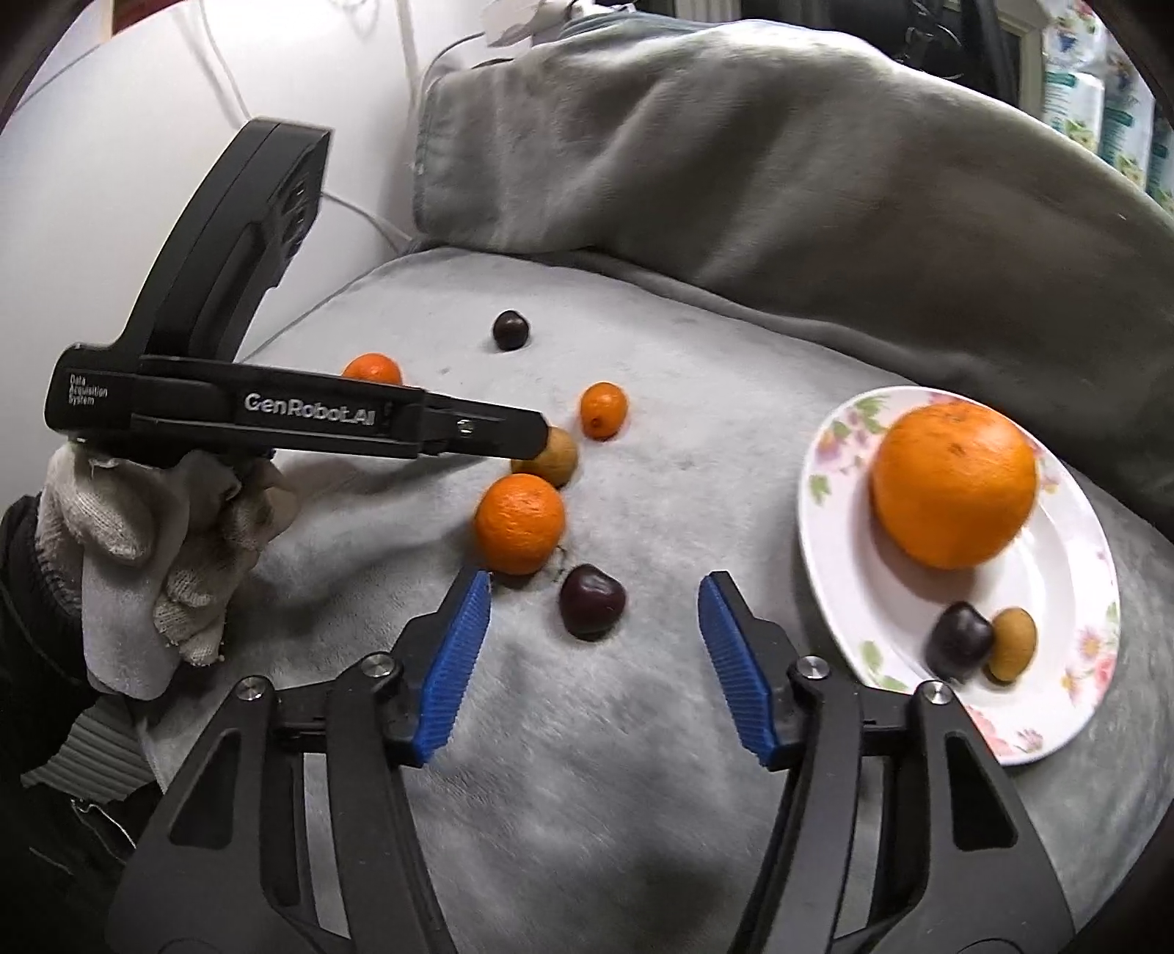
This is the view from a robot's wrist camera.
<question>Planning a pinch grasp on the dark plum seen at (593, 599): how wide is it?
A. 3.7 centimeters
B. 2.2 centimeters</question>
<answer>B</answer>
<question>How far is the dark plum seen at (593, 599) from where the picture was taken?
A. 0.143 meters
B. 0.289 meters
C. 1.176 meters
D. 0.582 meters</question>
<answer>A</answer>
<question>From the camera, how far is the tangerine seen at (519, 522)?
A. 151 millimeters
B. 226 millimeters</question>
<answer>A</answer>
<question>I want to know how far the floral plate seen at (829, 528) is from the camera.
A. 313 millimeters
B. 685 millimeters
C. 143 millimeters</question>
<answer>C</answer>
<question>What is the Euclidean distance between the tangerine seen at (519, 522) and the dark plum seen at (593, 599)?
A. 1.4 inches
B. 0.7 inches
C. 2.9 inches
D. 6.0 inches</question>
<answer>A</answer>
